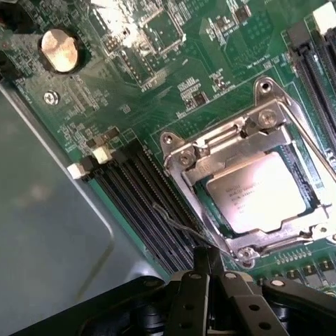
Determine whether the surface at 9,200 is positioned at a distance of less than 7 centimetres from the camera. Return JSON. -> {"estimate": false}
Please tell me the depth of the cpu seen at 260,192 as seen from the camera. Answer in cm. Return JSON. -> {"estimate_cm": 14.3}
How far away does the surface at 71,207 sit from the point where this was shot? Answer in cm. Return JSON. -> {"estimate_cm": 16.5}
